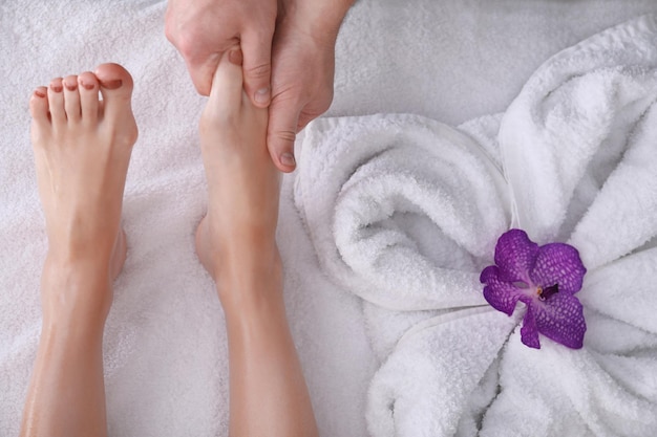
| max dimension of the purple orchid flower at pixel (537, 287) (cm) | 10.5 |
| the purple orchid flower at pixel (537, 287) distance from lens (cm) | 89.3 |
